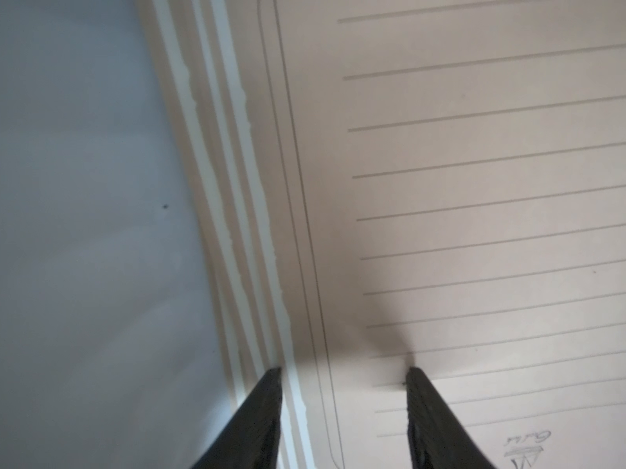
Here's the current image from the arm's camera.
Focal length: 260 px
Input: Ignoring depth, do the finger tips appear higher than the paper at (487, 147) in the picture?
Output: nope
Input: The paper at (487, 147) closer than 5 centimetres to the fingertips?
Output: nope
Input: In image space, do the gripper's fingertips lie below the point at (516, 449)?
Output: nope
